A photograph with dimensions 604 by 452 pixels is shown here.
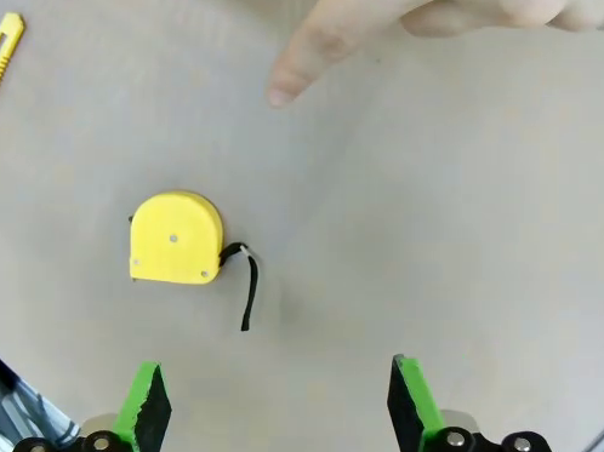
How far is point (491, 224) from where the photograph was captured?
9.06 inches

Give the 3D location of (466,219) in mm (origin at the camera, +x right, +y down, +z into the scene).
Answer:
(90, -4, 231)

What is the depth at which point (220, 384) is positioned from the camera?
267 mm

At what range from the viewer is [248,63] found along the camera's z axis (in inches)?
8.64

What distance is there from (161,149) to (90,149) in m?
0.048

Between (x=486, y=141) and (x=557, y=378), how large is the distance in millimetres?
166

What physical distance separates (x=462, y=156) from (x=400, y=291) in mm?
82

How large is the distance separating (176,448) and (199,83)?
0.248 metres

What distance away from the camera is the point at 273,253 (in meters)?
0.244

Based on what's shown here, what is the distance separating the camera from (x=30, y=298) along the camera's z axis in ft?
0.850

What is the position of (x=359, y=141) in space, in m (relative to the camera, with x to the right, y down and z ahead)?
(0.030, -0.044, 0.226)

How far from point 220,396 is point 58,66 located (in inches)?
9.27

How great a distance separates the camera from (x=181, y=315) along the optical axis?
0.854 feet

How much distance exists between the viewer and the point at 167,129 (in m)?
0.236

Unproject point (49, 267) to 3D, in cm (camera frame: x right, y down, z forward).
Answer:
(-16.5, 2.6, 25.6)

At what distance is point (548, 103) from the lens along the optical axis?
0.210 m

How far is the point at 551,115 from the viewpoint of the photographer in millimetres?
212

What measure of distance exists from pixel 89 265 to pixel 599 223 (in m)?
0.315
